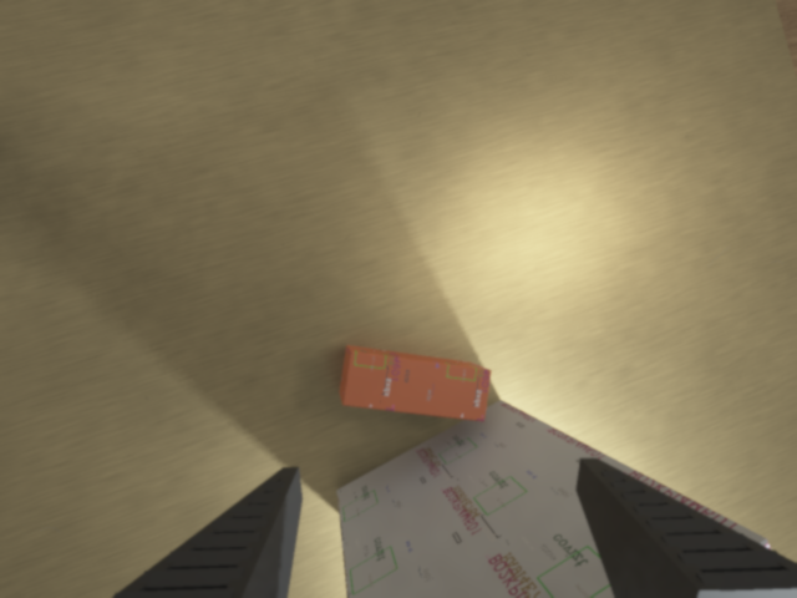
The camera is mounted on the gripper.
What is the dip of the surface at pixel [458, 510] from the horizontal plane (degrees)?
90

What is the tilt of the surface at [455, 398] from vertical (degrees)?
90

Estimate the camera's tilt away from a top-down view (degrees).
10

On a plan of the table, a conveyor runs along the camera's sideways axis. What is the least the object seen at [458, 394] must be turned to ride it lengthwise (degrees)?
9

